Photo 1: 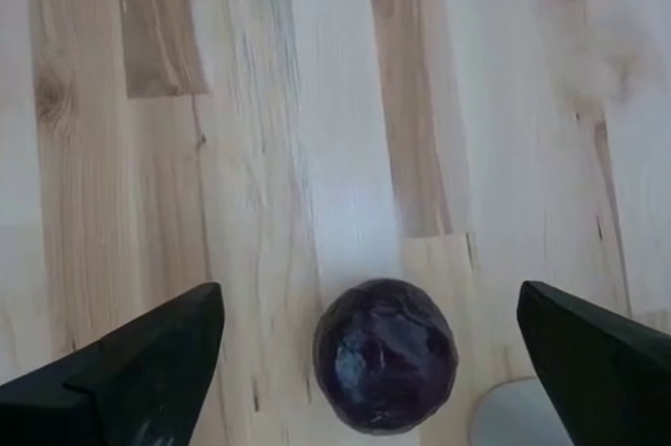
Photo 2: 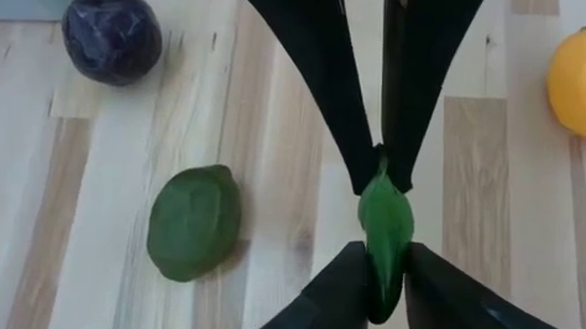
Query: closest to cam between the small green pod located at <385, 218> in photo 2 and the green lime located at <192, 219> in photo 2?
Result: the small green pod
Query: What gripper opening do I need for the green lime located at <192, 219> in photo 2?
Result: about 54 mm
